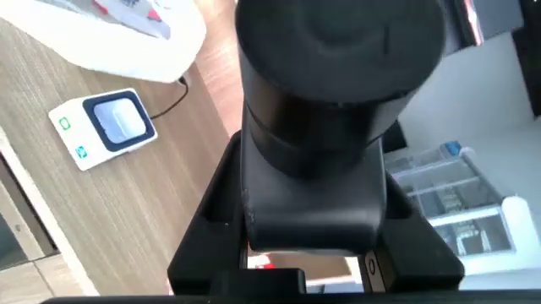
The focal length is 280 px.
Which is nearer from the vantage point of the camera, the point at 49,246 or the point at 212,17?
the point at 49,246

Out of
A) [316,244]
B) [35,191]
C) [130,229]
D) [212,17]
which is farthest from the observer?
[212,17]

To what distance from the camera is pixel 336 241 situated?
0.08m

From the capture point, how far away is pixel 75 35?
1.249 ft

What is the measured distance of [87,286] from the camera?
0.38 metres

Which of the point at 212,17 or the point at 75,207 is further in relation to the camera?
the point at 212,17

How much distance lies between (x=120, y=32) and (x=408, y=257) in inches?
18.34

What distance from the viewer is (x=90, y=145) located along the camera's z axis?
388 millimetres

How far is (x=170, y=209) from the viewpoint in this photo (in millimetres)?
535

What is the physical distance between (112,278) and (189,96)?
428 mm

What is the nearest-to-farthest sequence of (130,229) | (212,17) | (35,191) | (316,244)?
(316,244)
(35,191)
(130,229)
(212,17)

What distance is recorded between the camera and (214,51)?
2.316 ft

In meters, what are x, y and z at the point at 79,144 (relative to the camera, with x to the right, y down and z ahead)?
(-0.273, -0.011, 0.391)

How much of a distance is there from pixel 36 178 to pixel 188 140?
30.4 cm

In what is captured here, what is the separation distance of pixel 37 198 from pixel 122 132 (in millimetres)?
139

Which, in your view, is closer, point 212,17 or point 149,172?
point 149,172

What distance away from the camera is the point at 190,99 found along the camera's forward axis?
2.230 feet

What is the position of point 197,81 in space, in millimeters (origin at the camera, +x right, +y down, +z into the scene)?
(-188, -186, 722)

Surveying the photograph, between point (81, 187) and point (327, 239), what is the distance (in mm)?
439

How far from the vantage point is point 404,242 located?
77 millimetres

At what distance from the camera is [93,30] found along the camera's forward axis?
382 millimetres

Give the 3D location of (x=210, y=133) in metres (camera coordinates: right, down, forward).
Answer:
(-0.149, -0.047, 0.710)

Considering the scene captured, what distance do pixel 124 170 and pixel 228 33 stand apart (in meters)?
0.41
